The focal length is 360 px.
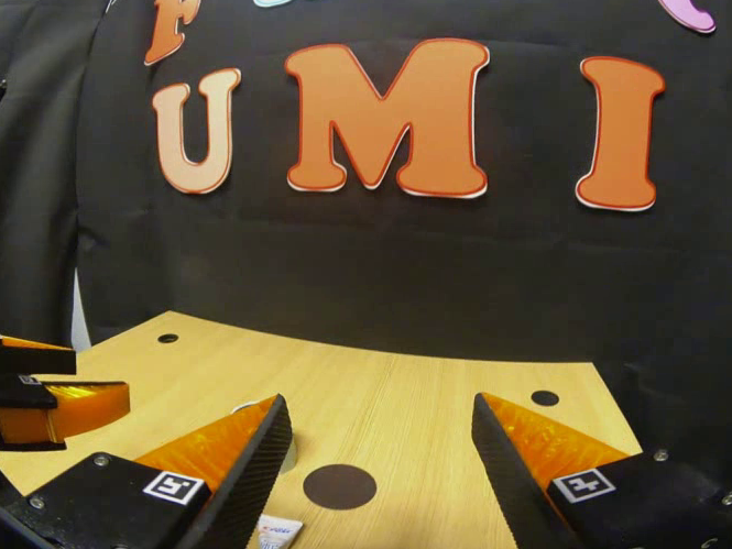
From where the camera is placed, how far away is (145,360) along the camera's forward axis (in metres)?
0.62

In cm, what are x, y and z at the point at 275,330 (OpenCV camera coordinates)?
(-19.2, 13.4, 74.8)

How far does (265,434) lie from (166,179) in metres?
0.79

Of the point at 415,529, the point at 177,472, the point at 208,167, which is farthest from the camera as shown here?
the point at 208,167

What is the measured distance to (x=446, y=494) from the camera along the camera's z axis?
0.34 meters

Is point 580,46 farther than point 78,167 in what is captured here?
No

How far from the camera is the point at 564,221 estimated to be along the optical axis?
498 mm

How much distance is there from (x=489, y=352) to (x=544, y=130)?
43.9 cm

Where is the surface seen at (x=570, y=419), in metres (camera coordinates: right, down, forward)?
(0.314, 0.252, 0.450)

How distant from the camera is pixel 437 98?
48.6 centimetres

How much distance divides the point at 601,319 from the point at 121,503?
2.187 feet

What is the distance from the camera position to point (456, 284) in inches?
23.20

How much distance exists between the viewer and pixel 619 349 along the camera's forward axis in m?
0.53

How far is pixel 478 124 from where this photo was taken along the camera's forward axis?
1.595ft

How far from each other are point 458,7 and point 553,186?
0.36 meters

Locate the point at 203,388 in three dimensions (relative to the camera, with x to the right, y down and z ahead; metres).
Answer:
(-0.281, 0.224, 0.553)

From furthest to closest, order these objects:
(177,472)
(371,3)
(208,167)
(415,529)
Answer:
(208,167), (371,3), (415,529), (177,472)

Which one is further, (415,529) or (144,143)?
(144,143)

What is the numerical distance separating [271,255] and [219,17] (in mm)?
598

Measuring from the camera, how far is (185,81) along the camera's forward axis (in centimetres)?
60.1

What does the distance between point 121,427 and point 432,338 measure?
1.849 feet

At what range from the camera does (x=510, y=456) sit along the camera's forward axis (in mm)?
92

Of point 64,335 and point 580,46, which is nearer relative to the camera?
point 580,46
